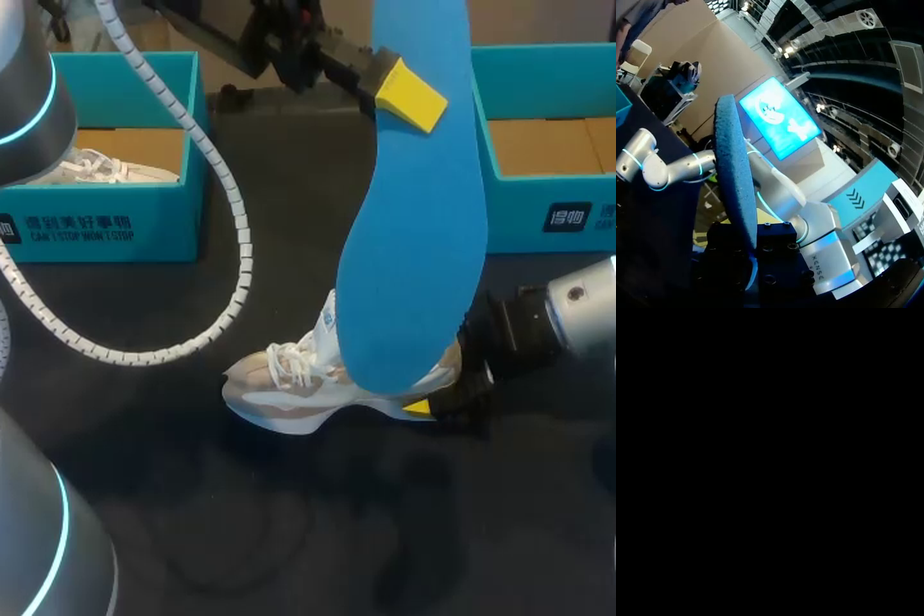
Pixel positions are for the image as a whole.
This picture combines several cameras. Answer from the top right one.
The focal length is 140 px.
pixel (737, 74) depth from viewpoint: 186.3 centimeters
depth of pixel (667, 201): 48.4 centimeters
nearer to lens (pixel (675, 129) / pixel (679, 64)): Pixel (679, 64)
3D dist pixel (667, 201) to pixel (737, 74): 204.3 centimeters
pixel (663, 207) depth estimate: 44.1 centimeters
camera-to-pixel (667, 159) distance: 63.4 centimeters
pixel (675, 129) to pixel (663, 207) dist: 205.4 centimeters
